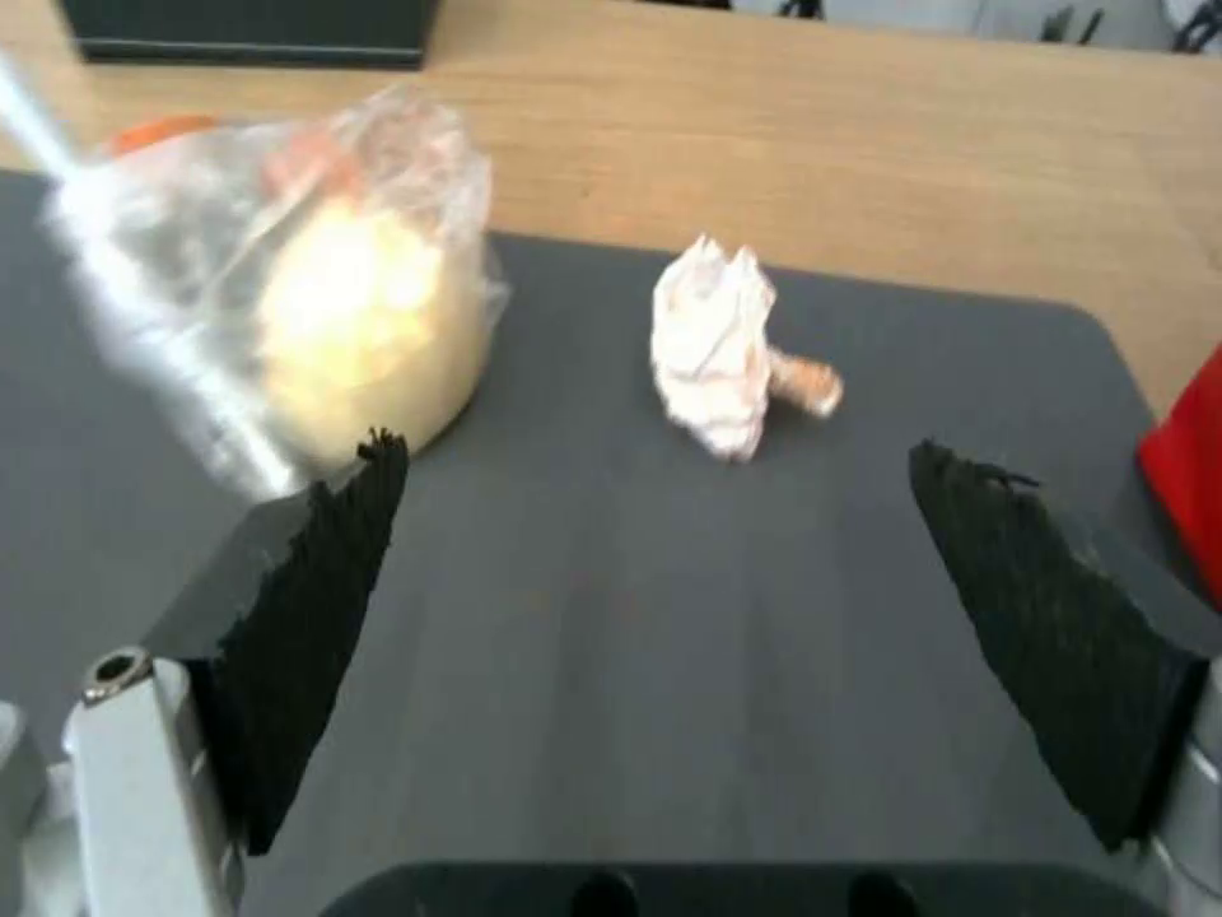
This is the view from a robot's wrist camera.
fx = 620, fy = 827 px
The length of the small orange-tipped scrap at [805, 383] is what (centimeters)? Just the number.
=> 2.7
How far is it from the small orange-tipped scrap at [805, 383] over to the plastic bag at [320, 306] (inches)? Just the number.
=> 6.2
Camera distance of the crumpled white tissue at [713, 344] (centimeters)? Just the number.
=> 20.6
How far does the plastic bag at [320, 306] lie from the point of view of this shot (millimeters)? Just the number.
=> 179
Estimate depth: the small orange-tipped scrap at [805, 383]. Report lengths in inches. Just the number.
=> 8.5
